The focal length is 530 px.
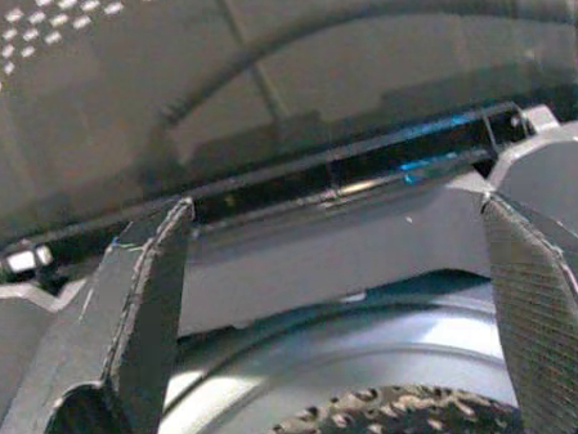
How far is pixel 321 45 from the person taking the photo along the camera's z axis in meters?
0.319

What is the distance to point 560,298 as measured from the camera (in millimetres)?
78

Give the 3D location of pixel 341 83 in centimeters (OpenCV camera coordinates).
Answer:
(3.4, -8.6, 33.2)

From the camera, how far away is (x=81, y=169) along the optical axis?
34.8cm

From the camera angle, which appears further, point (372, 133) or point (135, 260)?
point (372, 133)

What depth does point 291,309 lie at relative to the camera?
42.1 centimetres

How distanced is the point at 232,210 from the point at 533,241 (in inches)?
11.04

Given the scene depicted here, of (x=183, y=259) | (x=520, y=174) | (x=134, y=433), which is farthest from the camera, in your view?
(x=520, y=174)

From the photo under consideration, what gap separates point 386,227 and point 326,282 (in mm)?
61

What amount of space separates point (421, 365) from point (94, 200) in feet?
0.908

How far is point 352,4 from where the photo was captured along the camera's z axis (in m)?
0.306

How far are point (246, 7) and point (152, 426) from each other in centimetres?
27.2

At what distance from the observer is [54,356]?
0.229 ft

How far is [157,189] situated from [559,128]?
255 millimetres

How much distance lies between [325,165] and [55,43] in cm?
18.0

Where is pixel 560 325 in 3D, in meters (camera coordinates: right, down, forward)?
(0.040, 0.016, 0.077)

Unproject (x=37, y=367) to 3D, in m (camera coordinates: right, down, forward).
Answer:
(-0.033, 0.020, 0.069)

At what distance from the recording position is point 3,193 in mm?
347

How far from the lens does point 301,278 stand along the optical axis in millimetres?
360

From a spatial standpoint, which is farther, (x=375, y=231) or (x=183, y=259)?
(x=375, y=231)

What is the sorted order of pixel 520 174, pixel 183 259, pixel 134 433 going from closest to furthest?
pixel 134 433 < pixel 183 259 < pixel 520 174

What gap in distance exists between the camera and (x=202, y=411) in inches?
16.71

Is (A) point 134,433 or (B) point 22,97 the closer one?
(A) point 134,433
